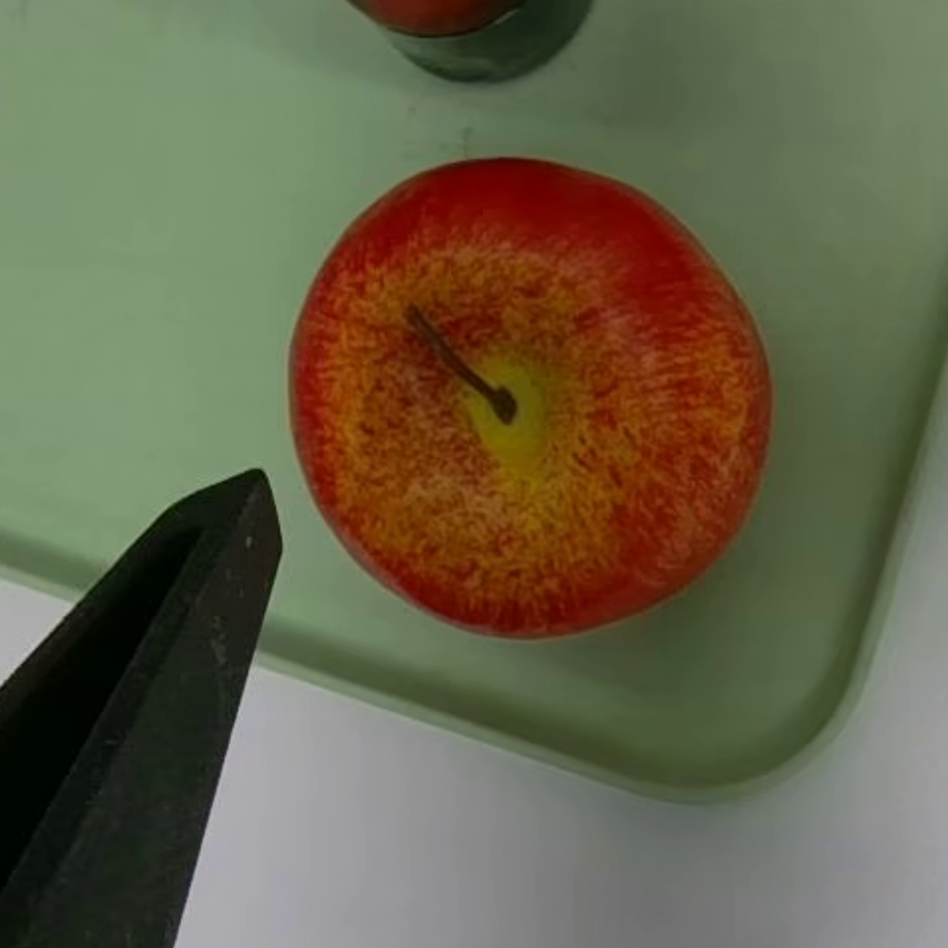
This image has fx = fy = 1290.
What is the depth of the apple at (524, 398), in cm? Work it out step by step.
Actual span ≈ 7.4 cm
Opposite edges: (291, 398), (770, 398)
Span in pixels = 770 − 291 = 479 px
Depth = focal length × actual span ÷ span in pixels = 1290 × 7.4 ÷ 479 = 19.9 cm
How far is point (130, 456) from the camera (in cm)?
28.0
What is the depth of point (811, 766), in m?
0.252
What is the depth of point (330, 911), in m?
0.273
